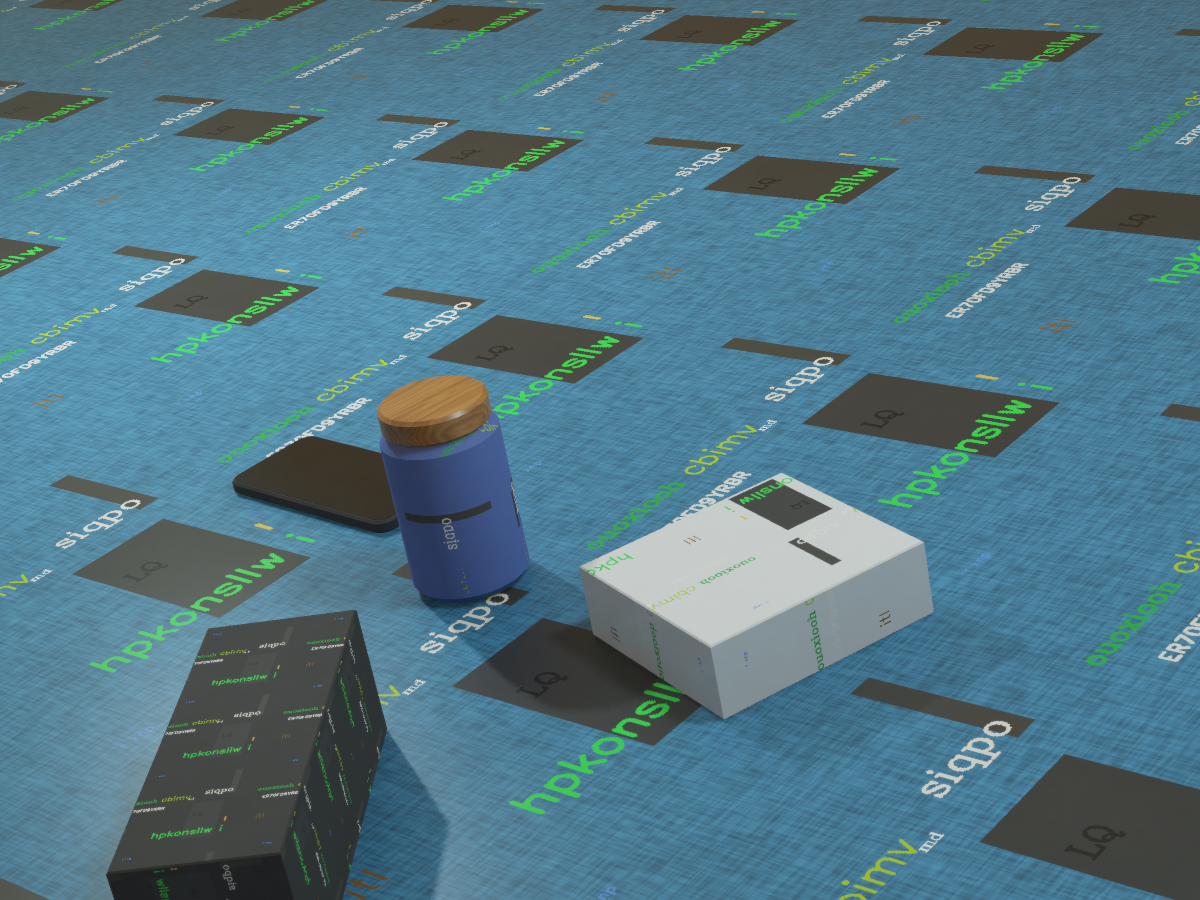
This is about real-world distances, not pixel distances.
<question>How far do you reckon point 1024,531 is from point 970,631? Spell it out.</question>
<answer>One hundred millimetres</answer>
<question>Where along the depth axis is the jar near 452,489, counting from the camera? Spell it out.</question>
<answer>One thousand two hundred forty-nine millimetres</answer>
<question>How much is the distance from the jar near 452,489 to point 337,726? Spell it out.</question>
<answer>One hundred ninety-eight millimetres</answer>
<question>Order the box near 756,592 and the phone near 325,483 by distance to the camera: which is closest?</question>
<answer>The box</answer>
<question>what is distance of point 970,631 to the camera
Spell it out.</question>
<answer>One thousand one hundred sixty-four millimetres</answer>
